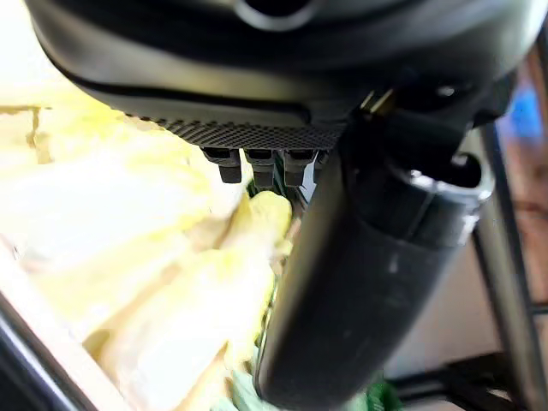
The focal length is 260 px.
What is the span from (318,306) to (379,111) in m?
0.042

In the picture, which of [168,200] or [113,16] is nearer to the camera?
[113,16]

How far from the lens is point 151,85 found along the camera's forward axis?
54 millimetres

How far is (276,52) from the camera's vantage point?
0.044 metres

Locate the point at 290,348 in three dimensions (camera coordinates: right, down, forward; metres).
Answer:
(0.001, 0.034, 0.067)

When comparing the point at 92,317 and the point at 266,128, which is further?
the point at 92,317

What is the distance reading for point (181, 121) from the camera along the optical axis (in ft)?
0.226

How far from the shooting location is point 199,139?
0.276 ft

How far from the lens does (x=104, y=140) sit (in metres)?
0.231

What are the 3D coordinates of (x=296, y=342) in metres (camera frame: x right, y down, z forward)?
(0.002, 0.032, 0.065)

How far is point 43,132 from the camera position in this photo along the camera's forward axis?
7.82 inches

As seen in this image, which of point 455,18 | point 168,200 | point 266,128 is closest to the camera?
point 455,18

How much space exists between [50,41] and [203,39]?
0.030m

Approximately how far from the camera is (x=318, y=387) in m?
0.072

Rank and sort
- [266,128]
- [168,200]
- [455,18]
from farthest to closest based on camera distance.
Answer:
[168,200] → [266,128] → [455,18]

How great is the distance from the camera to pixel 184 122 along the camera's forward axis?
0.228ft

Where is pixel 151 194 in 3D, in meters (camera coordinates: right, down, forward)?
(-0.131, -0.020, 0.253)

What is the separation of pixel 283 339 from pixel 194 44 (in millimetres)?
66

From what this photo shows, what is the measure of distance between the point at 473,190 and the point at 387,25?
0.099ft

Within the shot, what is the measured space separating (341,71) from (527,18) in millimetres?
28

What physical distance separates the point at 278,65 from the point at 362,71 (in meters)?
0.015

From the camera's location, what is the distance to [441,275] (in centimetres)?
5.3

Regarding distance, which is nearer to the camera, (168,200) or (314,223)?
(314,223)
